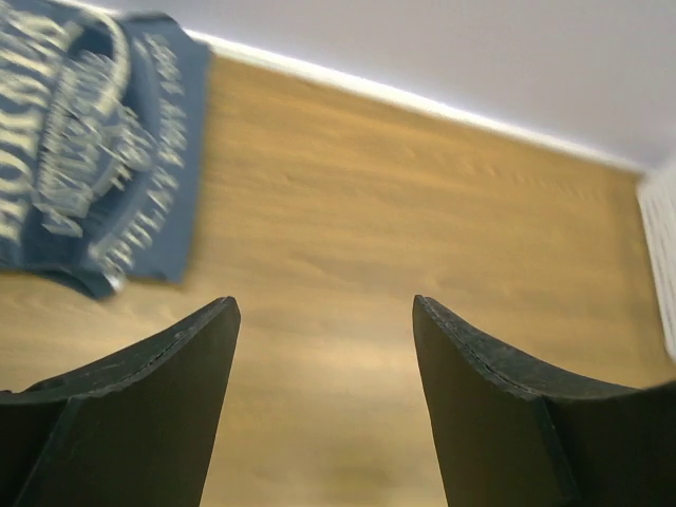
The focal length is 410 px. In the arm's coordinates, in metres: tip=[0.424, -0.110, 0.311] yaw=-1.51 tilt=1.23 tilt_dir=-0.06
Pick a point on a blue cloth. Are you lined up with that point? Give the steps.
Blue cloth: at (101, 92)
Going straight down, the gripper lands at: (244, 365)
Offset right in the picture ≈ -0.155 m
Offset up in the picture ≈ 0.244 m
Picture right, in the arm's axes = (cos(yaw), sin(yaw)) = (cos(-1.51), sin(-1.51)) = (0.061, -0.998)
Picture up, in the arm's axes = (-sin(yaw), cos(yaw)) = (0.998, 0.061)
Move = offset right × picture right + offset up × picture up = -0.155 × (0.061, -0.998) + 0.244 × (0.998, 0.061) = (0.234, 0.170) m
Target = tip + move = (0.424, -0.110) + (0.234, 0.170) = (0.658, 0.060) m
Length of the move = √(0.234² + 0.170²) = 0.289 m
Lined up (within 0.02 m)? 0.289 ≥ 0.02, so no
